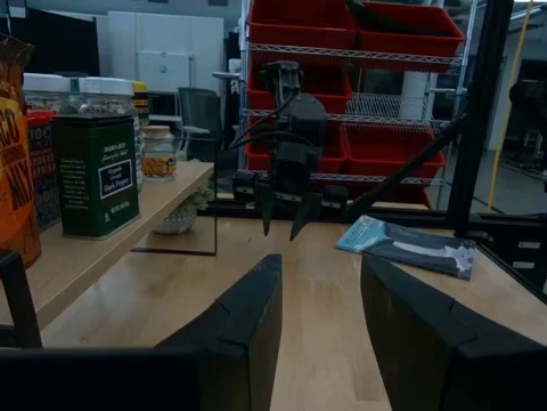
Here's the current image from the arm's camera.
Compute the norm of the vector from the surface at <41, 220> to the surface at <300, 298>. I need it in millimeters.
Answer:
300 mm
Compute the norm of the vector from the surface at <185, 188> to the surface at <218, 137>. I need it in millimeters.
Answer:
3274 mm
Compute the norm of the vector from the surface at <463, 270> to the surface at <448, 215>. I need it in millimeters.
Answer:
250 mm
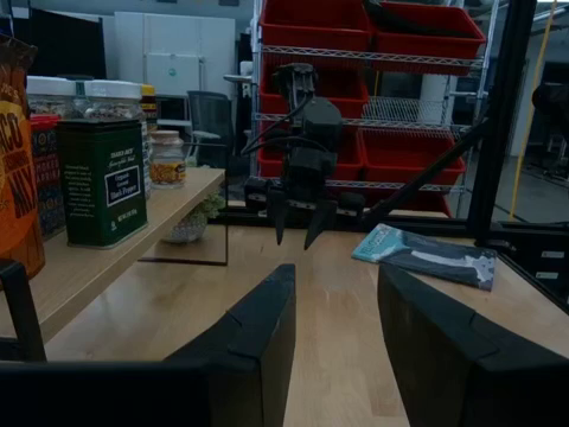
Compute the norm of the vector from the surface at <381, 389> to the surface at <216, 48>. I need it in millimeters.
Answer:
4823 mm
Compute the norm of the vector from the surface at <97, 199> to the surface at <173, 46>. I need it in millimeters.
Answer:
4917 mm
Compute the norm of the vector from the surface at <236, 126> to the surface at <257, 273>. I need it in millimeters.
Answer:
3736 mm
